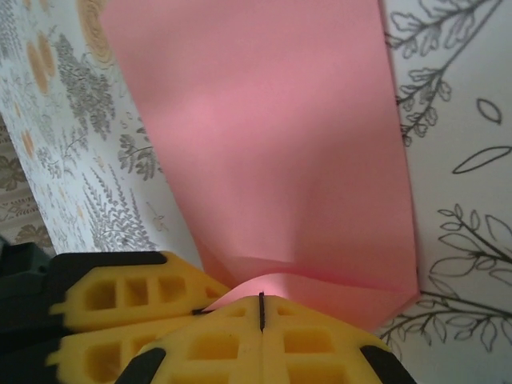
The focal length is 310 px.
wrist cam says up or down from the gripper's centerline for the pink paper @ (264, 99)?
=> up
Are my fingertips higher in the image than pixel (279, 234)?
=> no
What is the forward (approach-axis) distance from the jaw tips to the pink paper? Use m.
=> 0.02 m
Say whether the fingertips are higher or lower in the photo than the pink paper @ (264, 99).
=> lower
